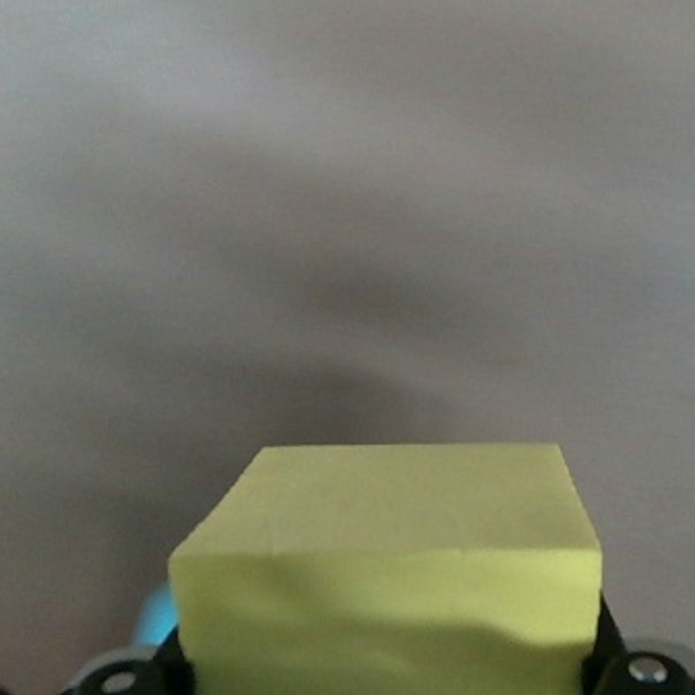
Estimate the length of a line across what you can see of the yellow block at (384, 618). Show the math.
Real span: about 6.2 cm
Edge pixels: (180, 618), (596, 618)
Span in the image = 596 - 180 = 416 px
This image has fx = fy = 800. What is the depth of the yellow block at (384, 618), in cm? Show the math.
Distance = focal length * real span / span in the image = 800 * 6.2 / 416 = 11.9 cm
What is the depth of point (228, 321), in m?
0.28
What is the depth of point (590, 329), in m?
0.27
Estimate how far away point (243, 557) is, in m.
0.12
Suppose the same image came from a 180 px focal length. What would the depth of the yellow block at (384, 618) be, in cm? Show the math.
Distance = focal length * real span / span in the image = 180 * 6.2 / 416 = 2.7 cm
